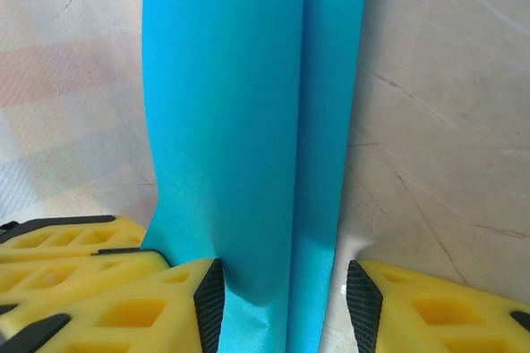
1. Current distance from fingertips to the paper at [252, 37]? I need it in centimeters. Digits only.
6.2
